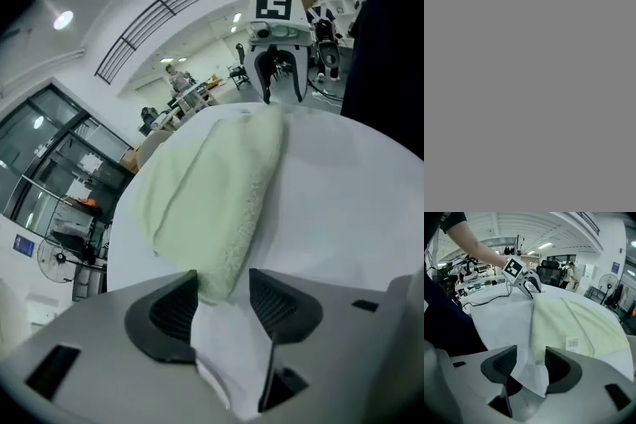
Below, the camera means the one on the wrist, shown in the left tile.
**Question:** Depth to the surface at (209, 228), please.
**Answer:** 15.8 cm.

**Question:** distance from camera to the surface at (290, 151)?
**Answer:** 14.3 cm.

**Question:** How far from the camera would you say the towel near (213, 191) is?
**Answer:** 17.6 cm.

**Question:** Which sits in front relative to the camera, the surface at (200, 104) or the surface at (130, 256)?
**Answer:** The surface at (130, 256).

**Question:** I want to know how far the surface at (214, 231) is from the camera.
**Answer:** 15.1 cm.

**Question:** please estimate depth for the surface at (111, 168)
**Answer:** 292.8 cm.

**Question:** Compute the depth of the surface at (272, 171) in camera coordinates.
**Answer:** 14.2 cm.

